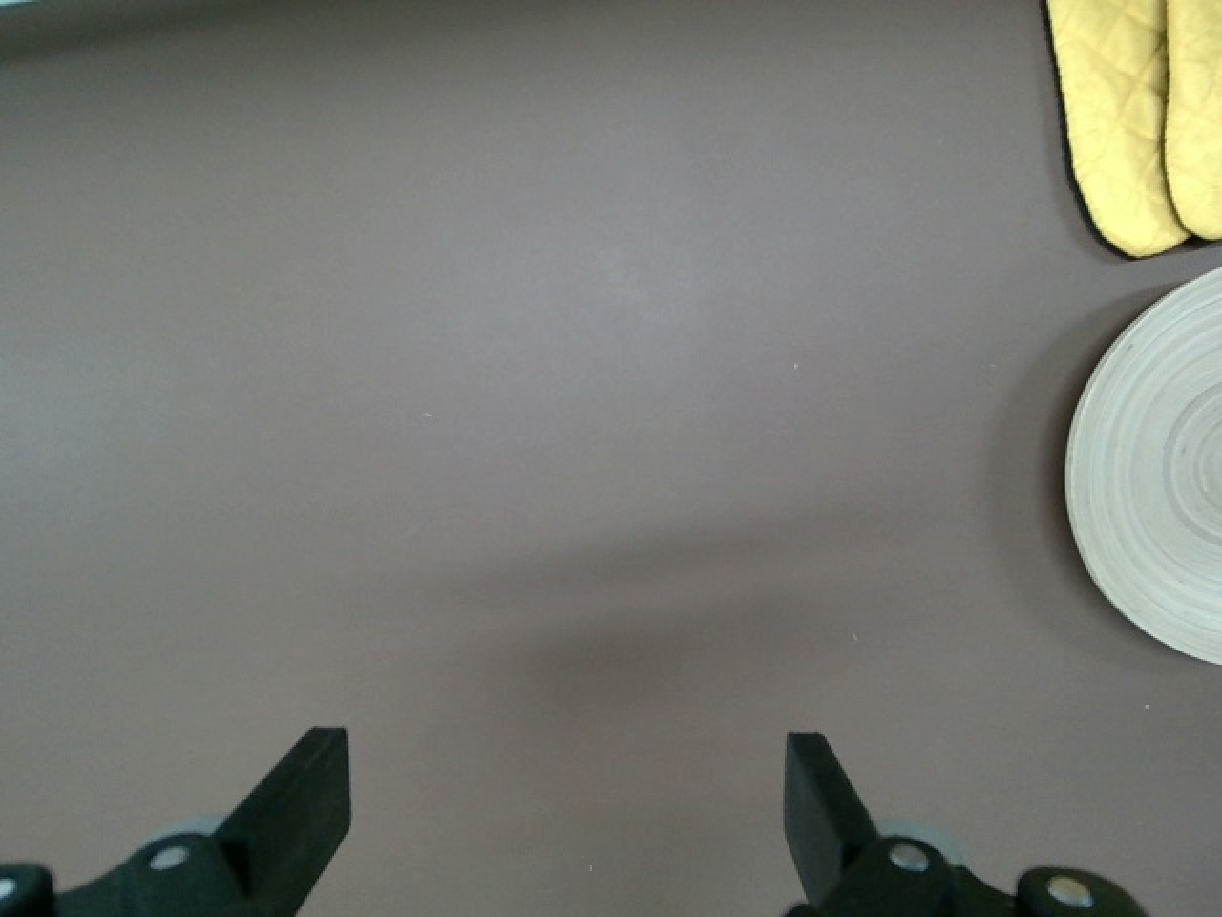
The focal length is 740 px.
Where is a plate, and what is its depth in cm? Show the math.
Location: (1142, 463)
Endpoints: (1143, 314), (1143, 627)
Span in the image = 627 - 314 = 313 px
Real span ~ 22.9 cm
Depth = focal length * real span / span in the image = 740 * 22.9 / 313 = 54.1 cm
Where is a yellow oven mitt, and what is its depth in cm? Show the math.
Location: (1110, 42)
Endpoints: (1068, 130), (1163, 122)
Span in the image = sqrt((1163 - 1068)**2 + (130 - 122)**2) = 95 px
Real span ~ 6.5 cm
Depth = focal length * real span / span in the image = 740 * 6.5 / 95 = 50.6 cm
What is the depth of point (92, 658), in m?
0.59
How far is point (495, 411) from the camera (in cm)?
56.2
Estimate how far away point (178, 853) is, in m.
0.10
